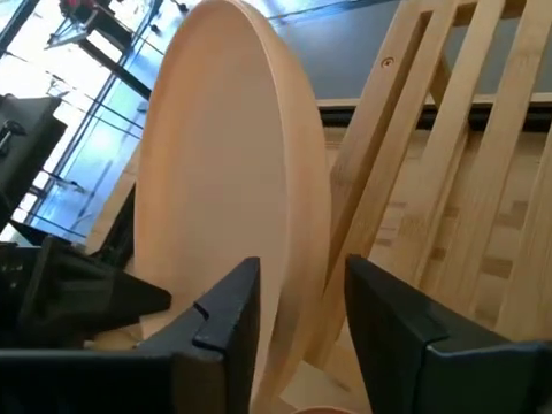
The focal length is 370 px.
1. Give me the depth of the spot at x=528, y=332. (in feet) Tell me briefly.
0.5 feet, roughly.
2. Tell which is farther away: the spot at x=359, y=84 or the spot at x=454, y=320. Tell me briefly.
It's the spot at x=359, y=84.
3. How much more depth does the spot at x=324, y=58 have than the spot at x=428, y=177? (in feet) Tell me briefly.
The spot at x=324, y=58 is 5.7 feet farther back.
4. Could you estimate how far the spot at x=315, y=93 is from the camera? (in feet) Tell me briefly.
The camera is 6.1 feet from the spot at x=315, y=93.
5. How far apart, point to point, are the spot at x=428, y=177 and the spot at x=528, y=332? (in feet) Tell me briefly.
Around 0.3 feet, point to point.
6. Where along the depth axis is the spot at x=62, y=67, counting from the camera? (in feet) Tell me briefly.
Its depth is about 9.7 feet.
